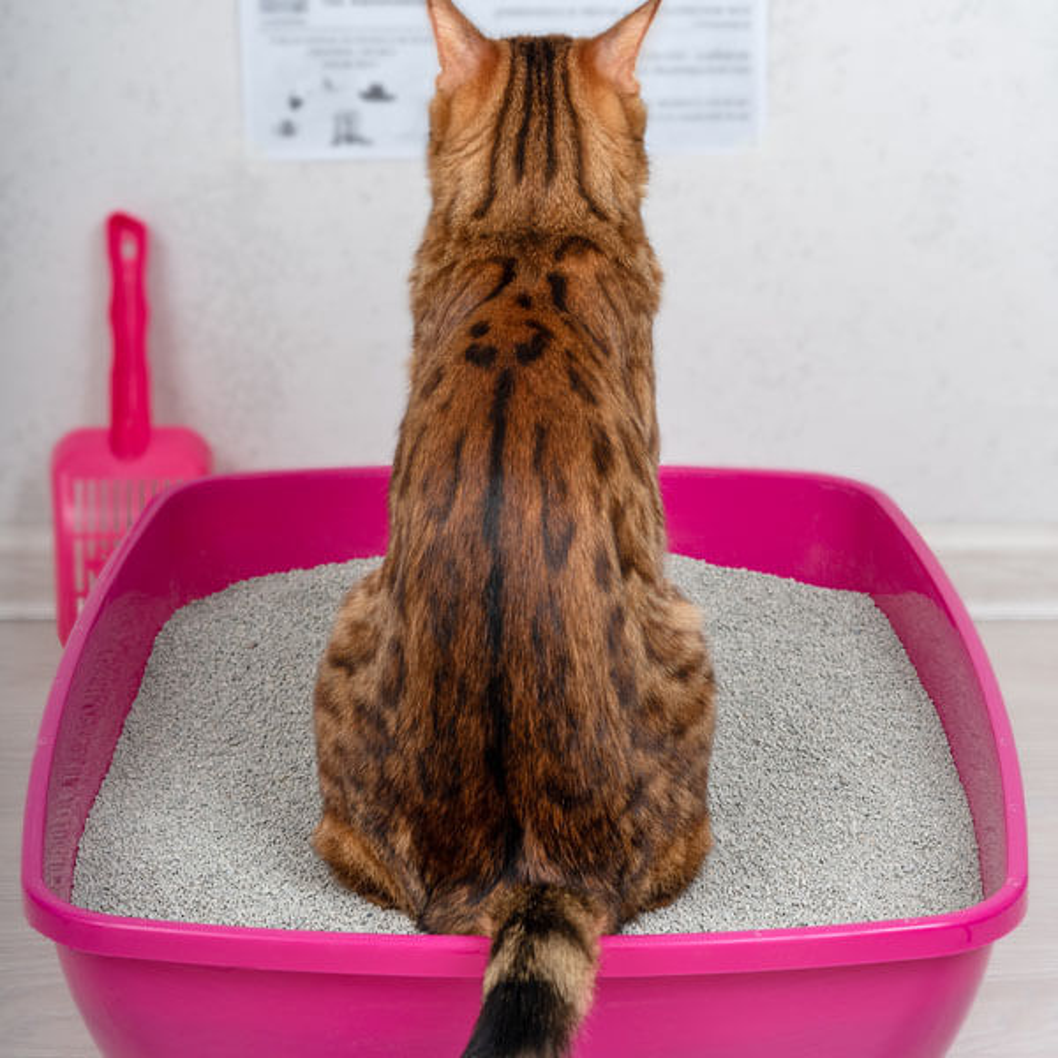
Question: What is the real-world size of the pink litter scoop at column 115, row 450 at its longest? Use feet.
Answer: 0.8

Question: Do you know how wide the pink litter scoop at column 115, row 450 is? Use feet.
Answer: 0.3

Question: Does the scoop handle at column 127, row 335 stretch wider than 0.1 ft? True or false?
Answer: False.

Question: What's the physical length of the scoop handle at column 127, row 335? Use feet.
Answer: 0.5

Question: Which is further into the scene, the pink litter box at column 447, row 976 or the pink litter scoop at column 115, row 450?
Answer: pink litter scoop

